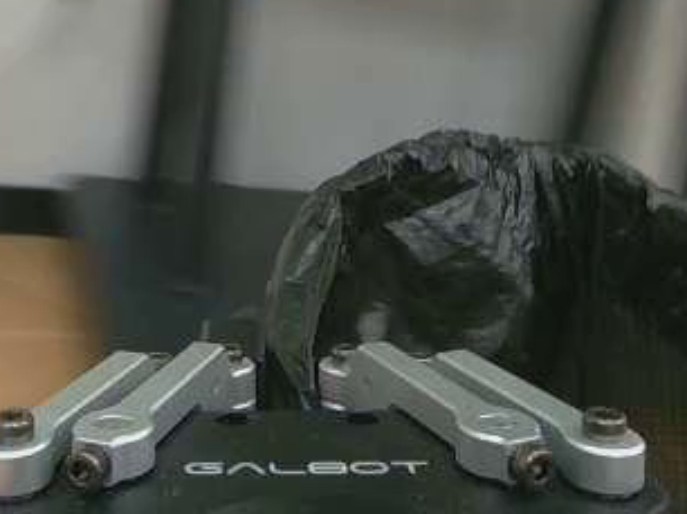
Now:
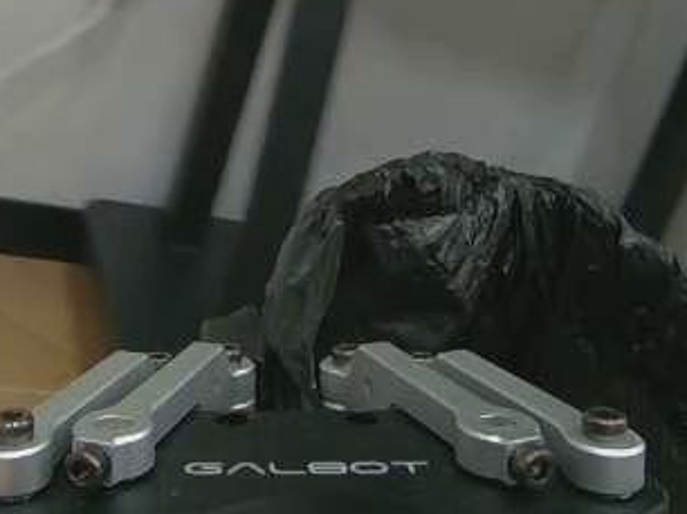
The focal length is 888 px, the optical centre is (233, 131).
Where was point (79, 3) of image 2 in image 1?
[30, 3]
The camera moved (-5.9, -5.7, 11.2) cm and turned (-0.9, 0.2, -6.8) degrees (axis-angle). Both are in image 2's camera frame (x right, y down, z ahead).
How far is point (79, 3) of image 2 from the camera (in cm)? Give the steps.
In image 1: (30, 3)
Lens distortion: small
Corrected for the turn = (30, 3) rotated by (0.9, -0.2, 6.8) degrees = (44, -35)
Disparity in y = -35 - 3 = -38 px
Pixels from centre = -35 - 131 = -166 px
Depth = (focal length * move down - pixels from centre * move ahead) / disparity = (888 * (-5.7) - (-166) * 11.2) / (-38) = (-5061.6 - (-1859.2)) / (-38) = -3202.4 / (-38) = 84.3 cm
